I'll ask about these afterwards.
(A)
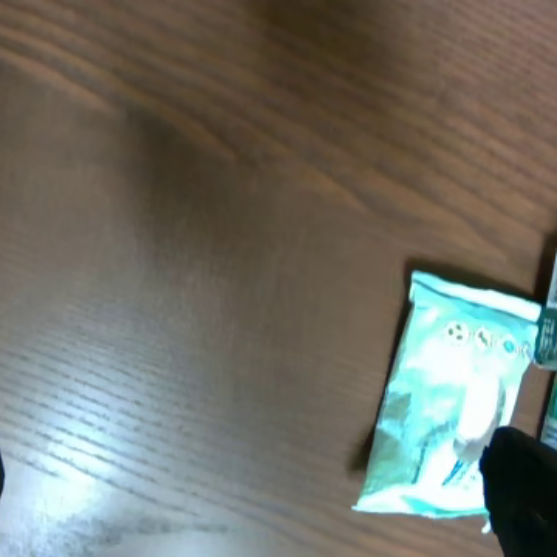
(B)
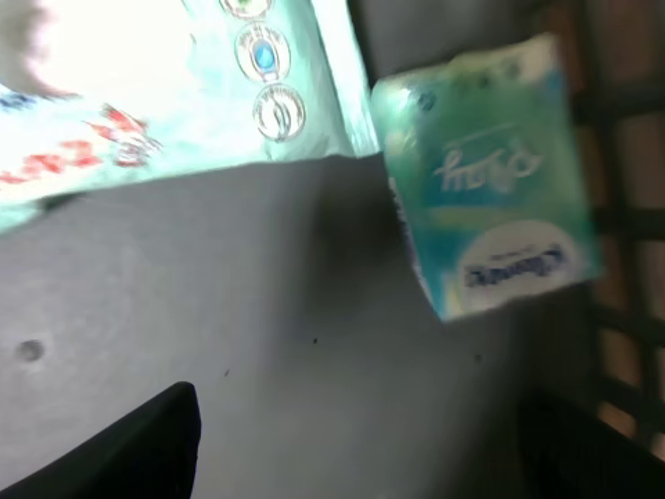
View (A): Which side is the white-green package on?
right
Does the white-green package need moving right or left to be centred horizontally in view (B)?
left
